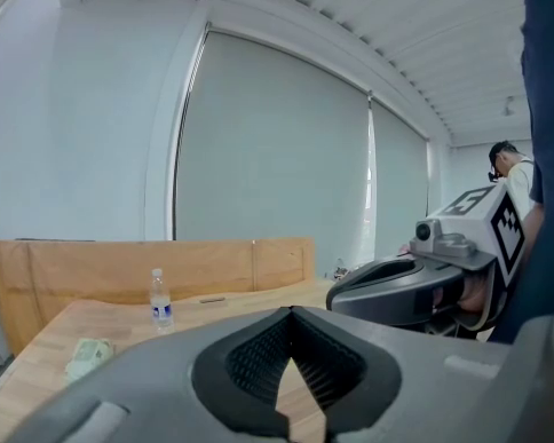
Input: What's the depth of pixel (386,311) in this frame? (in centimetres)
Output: 10.7 cm.
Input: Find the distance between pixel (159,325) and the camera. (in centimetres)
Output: 48.3 cm.
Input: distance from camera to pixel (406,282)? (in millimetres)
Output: 109 mm.
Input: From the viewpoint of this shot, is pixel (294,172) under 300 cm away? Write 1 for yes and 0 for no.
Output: 1
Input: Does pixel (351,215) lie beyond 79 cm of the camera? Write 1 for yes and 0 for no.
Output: 1
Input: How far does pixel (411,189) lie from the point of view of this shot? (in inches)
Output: 86.4 in.
